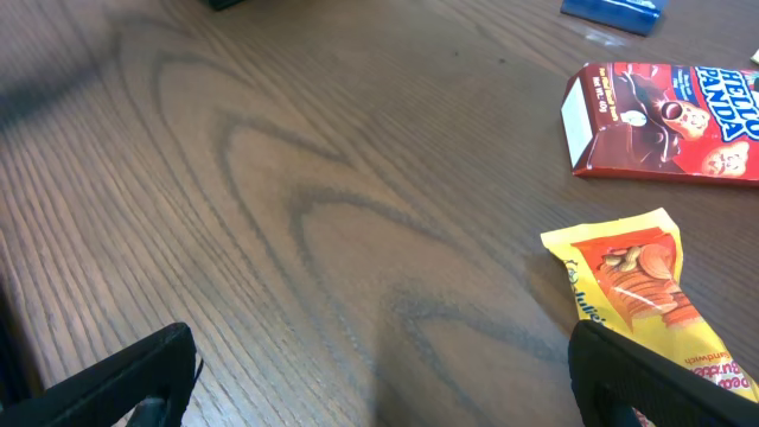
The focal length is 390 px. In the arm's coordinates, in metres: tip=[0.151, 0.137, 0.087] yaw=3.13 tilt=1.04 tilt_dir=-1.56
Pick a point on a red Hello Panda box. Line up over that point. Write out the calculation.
Red Hello Panda box: at (659, 119)
Going straight down, the gripper lands at: (385, 413)
Offset right in the image ≈ 0.156 m
Offset up in the image ≈ 0.139 m
Image right, in the arm's axes = (cos(yaw), sin(yaw)) = (cos(3.13), sin(3.13)) = (-1.000, 0.012)
Image up, in the arm's axes = (-sin(yaw), cos(yaw)) = (-0.012, -1.000)
Move = offset right * image right + offset up * image up = 0.156 * (-1.000, 0.012) + 0.139 * (-0.012, -1.000) = (-0.158, -0.137) m
Target = tip + move = (0.151, 0.137) + (-0.158, -0.137) = (-0.007, 0.000) m
Distance to move = sqrt((-0.158)^2 + (-0.137)^2) = 0.209 m
Lined up already (within 0.02 m)? 0.209 >= 0.02, so no
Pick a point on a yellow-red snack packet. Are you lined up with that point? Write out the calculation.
Yellow-red snack packet: at (620, 255)
Going straight down, the gripper lands at: (385, 413)
Offset right in the image ≈ 0.116 m
Offset up in the image ≈ 0.063 m
Image right, in the arm's axes = (cos(yaw), sin(yaw)) = (cos(3.13), sin(3.13)) = (-1.000, 0.012)
Image up, in the arm's axes = (-sin(yaw), cos(yaw)) = (-0.012, -1.000)
Move = offset right * image right + offset up * image up = 0.116 * (-1.000, 0.012) + 0.063 * (-0.012, -1.000) = (-0.117, -0.062) m
Target = tip + move = (0.151, 0.137) + (-0.117, -0.062) = (0.034, 0.075) m
Distance to move = sqrt((-0.117)^2 + (-0.062)^2) = 0.132 m
Lined up (within 0.02 m)? 0.132 >= 0.02, so no
